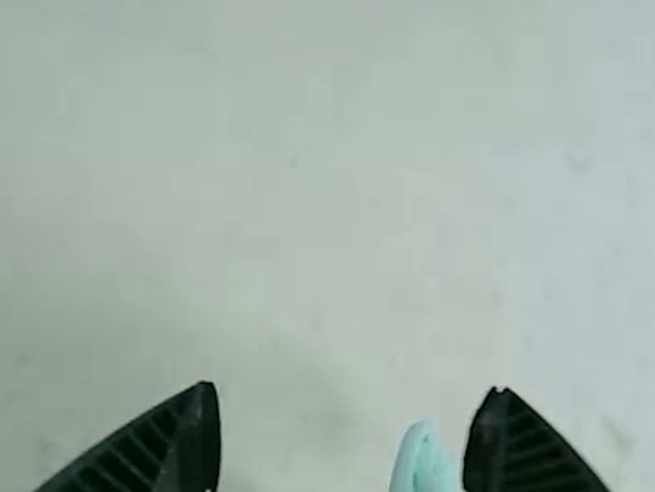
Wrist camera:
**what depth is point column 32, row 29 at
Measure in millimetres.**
~337 millimetres

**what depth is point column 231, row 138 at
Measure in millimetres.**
~320 millimetres

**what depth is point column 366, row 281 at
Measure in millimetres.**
~300 millimetres

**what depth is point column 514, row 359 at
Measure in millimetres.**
~291 millimetres

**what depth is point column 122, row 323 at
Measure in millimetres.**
~294 millimetres

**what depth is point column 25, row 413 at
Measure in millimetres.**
~283 millimetres

